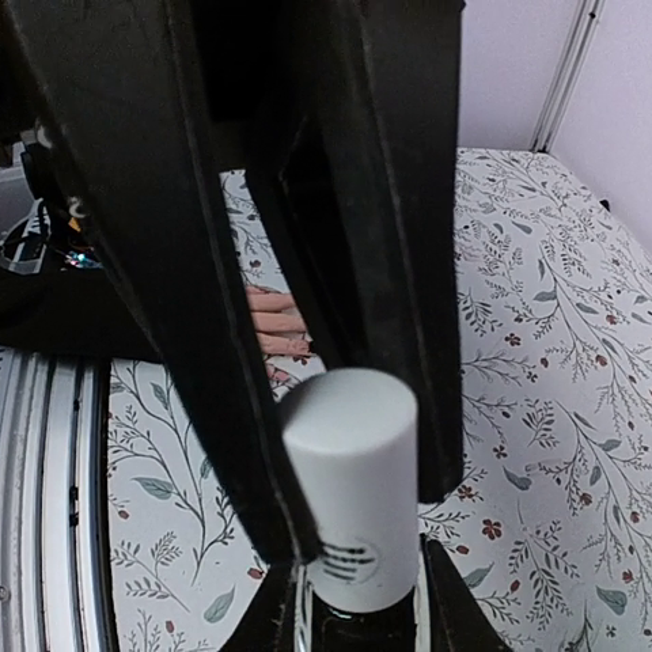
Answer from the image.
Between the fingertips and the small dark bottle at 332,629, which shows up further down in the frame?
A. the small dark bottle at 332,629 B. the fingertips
A. the small dark bottle at 332,629

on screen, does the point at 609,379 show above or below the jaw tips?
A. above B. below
A. above

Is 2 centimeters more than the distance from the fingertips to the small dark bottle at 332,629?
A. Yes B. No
B. No

